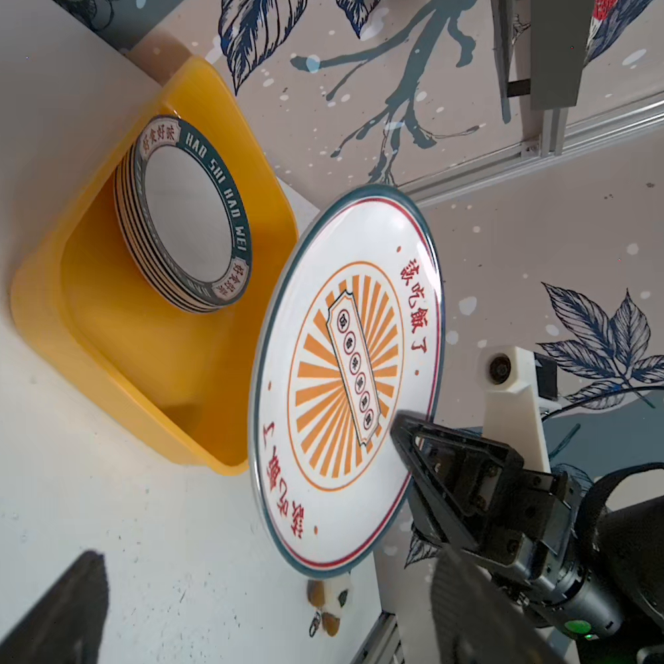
**Is it false that the yellow bin seen at 158,362 sits right of the photo's centre?**
yes

**Sweeping your eyes across from the left edge, would the yellow bin seen at 158,362 be seen after or before the midpoint?**
before

